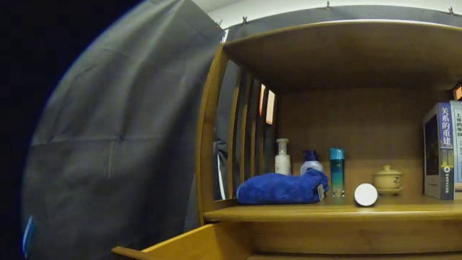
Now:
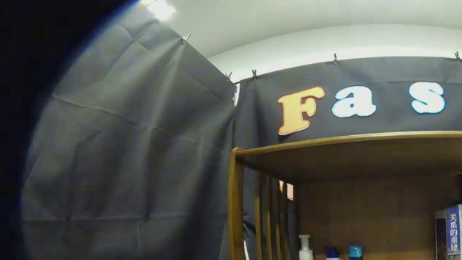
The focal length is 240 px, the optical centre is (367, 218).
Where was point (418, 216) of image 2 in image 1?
[406, 126]
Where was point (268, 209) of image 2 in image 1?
[245, 113]
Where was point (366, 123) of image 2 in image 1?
hidden
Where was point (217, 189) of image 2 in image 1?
[196, 116]
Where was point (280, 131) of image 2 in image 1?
hidden
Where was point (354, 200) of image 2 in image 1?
[338, 108]
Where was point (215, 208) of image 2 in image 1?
[193, 135]
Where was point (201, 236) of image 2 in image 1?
[177, 163]
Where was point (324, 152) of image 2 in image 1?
[310, 42]
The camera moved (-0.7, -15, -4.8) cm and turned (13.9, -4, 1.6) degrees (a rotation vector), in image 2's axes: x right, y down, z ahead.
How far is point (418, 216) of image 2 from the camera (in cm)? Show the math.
Match in image 1: (406, 126)
Lens distortion: too large to triangulate
Depth by eye ≈ 77.7 cm
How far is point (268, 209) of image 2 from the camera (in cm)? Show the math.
Match in image 1: (245, 113)
Lens distortion: too large to triangulate
Depth by eye ≈ 61.7 cm
